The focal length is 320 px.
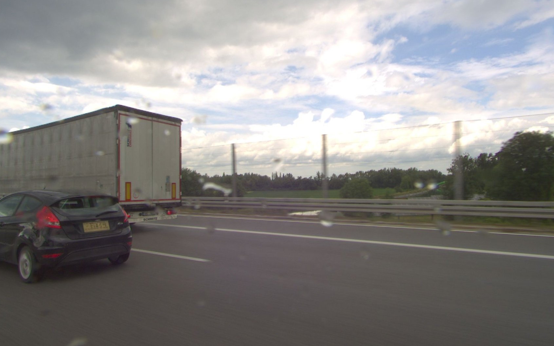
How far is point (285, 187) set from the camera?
17636 mm

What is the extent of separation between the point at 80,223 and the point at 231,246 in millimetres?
4483

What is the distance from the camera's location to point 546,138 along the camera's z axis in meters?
45.4

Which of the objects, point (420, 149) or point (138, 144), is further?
point (420, 149)

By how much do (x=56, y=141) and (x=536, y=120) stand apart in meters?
18.1

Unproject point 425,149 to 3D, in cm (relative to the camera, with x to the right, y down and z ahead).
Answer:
(640, -95, 1384)

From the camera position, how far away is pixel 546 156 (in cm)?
4609

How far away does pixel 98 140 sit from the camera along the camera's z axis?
1076 centimetres

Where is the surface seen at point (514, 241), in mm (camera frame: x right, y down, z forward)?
(6525, 1819, 8737)

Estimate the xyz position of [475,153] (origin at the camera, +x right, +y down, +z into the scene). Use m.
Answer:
(7.92, -0.74, 12.79)

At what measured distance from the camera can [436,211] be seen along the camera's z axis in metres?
12.4

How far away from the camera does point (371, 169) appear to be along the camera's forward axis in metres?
15.1

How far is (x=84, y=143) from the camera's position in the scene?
443 inches

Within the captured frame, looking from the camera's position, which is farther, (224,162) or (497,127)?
(224,162)

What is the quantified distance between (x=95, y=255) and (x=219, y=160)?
16.0 meters

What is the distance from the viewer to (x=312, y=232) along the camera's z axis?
10661 millimetres

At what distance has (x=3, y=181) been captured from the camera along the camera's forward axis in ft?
48.8

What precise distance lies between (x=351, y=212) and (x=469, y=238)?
5.62 m

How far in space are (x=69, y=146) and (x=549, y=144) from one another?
5620 cm

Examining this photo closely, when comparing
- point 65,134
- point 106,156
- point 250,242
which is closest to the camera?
point 250,242

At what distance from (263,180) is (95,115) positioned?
9614 millimetres

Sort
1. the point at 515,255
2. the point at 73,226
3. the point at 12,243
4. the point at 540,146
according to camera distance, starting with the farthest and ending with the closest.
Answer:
the point at 540,146, the point at 515,255, the point at 12,243, the point at 73,226

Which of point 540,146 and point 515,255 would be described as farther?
point 540,146
